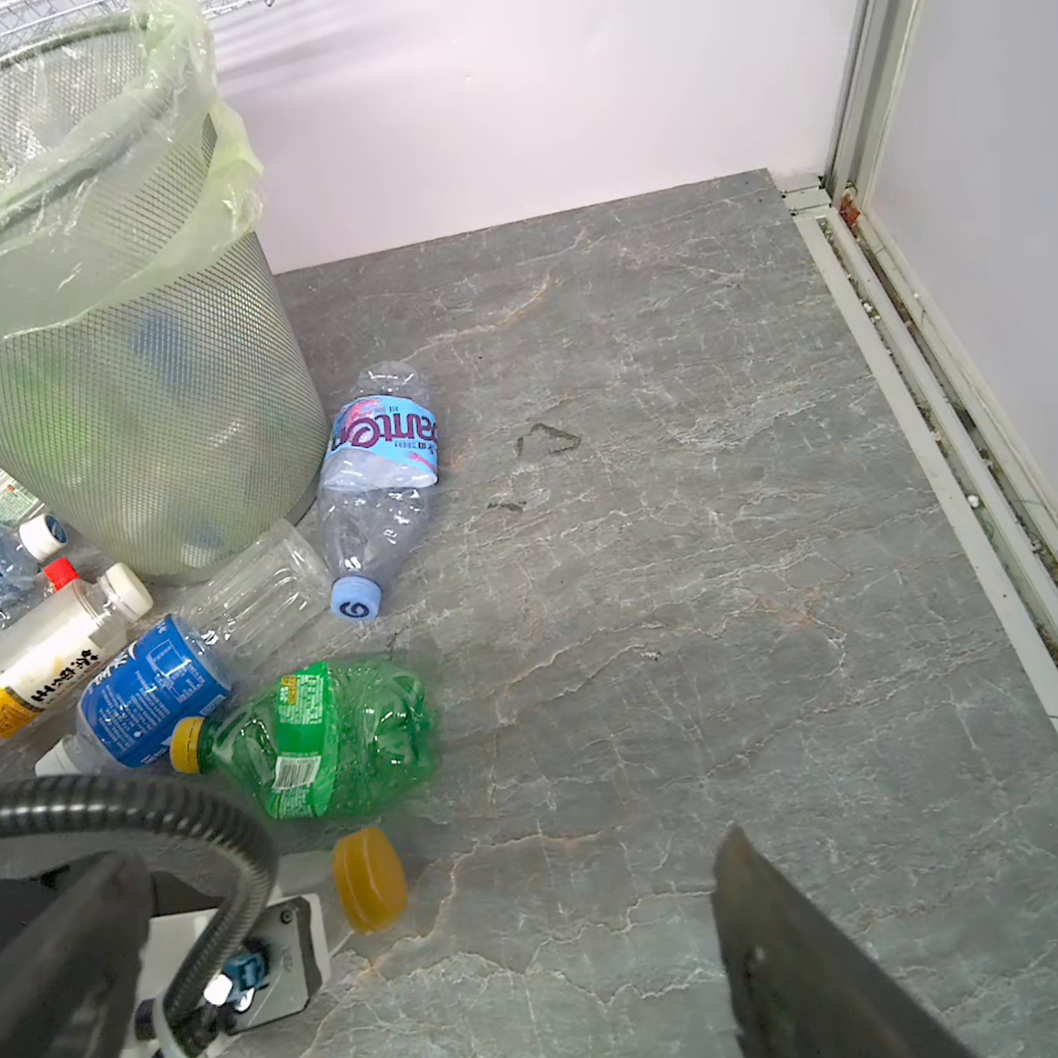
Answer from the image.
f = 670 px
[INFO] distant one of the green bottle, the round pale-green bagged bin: the green bottle
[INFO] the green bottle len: 6.0 inches
